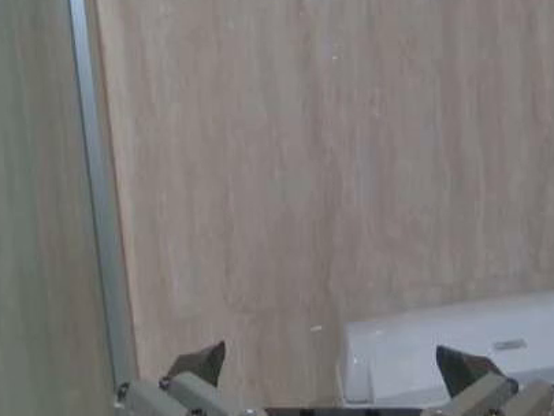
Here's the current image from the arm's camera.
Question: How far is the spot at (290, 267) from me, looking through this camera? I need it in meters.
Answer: 0.804 m

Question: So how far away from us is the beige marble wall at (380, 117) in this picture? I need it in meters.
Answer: 0.777 m

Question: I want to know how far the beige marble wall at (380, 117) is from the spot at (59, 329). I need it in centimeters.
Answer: 61.5 cm

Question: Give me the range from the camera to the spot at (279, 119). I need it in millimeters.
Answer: 787 mm

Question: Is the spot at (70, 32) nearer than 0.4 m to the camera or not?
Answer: No

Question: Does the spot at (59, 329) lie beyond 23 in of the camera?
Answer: Yes

